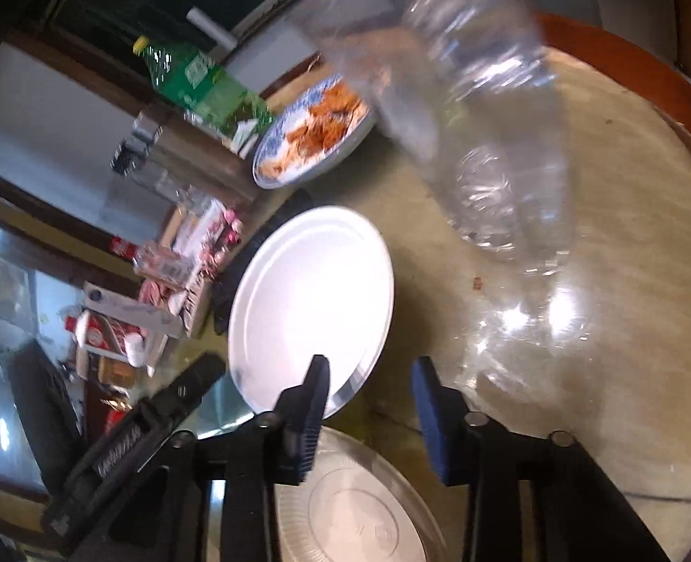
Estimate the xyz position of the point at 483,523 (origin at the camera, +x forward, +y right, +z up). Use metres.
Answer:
(0.040, 0.027, -0.050)

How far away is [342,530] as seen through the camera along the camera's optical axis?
0.145 m

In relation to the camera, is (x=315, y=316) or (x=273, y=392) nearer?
(x=273, y=392)

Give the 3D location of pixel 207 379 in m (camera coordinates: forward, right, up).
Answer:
(0.158, -0.084, -0.058)

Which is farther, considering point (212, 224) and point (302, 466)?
point (212, 224)

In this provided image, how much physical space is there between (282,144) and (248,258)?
15.9cm

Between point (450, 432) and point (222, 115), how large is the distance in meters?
0.600

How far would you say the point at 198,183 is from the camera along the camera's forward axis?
328mm

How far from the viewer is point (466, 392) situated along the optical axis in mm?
165

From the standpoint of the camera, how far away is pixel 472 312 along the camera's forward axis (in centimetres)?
18.0

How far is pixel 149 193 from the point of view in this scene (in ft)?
4.875

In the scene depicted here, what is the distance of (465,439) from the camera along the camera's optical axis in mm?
71

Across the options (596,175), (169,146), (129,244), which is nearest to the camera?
(596,175)

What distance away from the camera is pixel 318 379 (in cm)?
10.4

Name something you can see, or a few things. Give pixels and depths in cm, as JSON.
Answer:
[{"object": "white bowl", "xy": [313, 303], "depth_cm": 20.1}]

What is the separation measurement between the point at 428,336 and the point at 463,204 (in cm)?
9.8

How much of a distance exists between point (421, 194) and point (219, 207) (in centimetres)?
33.8

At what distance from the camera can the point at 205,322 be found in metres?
0.341
